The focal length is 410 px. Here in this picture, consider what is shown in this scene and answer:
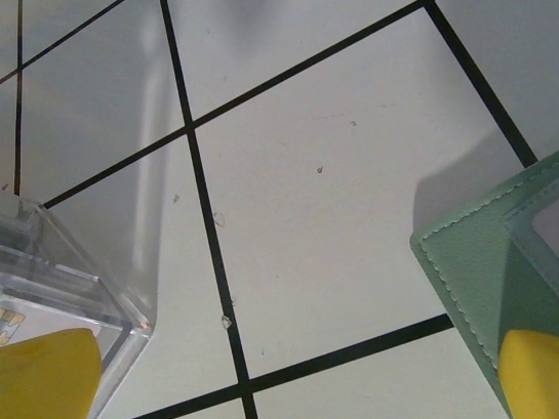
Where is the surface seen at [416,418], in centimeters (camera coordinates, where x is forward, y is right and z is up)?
(10.2, 3.5, -5.3)

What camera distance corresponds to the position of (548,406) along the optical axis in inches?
3.06

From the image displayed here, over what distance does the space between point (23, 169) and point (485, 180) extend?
0.207 meters

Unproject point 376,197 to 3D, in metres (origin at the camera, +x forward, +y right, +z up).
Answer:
(0.124, 0.030, 0.004)

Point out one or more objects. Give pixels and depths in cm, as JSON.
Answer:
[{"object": "card holder", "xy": [479, 273], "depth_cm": 10.4}]

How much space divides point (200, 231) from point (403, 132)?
7.8cm

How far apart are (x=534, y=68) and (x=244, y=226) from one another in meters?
0.102

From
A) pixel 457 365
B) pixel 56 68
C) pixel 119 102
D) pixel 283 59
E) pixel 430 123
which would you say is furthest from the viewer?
pixel 56 68

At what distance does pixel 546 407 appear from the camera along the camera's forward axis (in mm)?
78

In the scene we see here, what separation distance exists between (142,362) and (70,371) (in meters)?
0.060

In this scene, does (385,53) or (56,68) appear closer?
(385,53)

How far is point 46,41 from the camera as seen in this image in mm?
232

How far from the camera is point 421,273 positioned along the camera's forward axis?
112 millimetres

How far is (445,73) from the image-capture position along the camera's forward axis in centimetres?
12.6

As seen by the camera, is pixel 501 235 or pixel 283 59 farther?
pixel 283 59

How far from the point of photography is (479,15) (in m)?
0.127

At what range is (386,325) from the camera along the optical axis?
11.2 cm

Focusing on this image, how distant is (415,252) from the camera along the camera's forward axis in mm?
114
